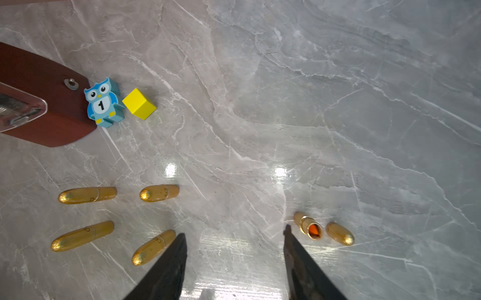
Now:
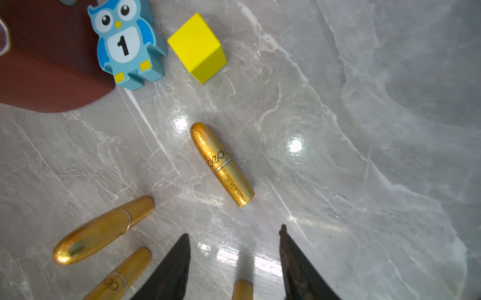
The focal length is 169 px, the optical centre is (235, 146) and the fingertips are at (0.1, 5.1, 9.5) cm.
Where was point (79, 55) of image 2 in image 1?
[77, 112]
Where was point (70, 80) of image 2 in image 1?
[71, 124]
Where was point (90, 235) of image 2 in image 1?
[76, 192]
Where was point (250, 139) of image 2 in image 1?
[170, 144]
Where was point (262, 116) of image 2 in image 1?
[175, 132]
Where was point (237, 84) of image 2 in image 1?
[162, 117]
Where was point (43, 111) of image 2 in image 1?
[53, 146]
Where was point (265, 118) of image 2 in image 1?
[177, 133]
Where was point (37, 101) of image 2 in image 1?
[51, 138]
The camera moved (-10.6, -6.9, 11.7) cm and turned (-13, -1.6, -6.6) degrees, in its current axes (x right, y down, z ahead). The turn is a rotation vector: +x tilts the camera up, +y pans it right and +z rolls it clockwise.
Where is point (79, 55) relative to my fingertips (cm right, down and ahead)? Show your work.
In image 1: (77, 112)
Lens distortion: small
With the camera's turn undone = (77, 112) rotated by (13, 1.6, 6.6) degrees = (80, 51)
Disparity in y = 51 - 55 = -4 px, too small to triangulate
Estimated depth ≈ 13.8 cm
Right of the camera ≈ -12.8 cm
Down from the camera ≈ -7.0 cm
Offset = (right, down, depth) - fingertips = (-12.8, -7.0, 13.8) - (0.1, 5.1, 9.5) = (-12.9, -12.1, 4.3) cm
Between the fingers? no
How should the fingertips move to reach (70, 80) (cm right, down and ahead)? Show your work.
In image 1: (71, 124)
Lens distortion: small, but non-square pixels can throw off triangulation
Estimated depth ≈ 13.8 cm
Right of the camera ≈ -13.5 cm
Down from the camera ≈ -5.1 cm
Offset = (right, down, depth) - fingertips = (-13.5, -5.1, 13.8) - (0.1, 5.1, 9.5) = (-13.6, -10.2, 4.3) cm
Between the fingers? no
